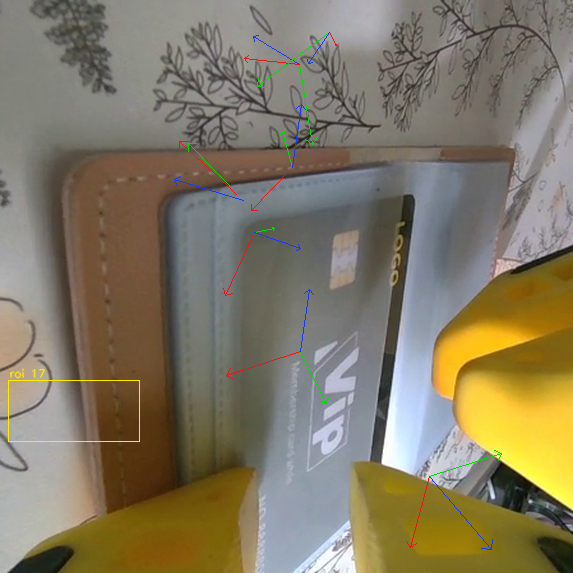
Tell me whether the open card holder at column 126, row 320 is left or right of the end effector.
Left
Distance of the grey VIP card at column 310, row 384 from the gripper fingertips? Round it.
Around 2 cm
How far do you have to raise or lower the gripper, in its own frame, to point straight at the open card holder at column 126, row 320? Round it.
4 cm up
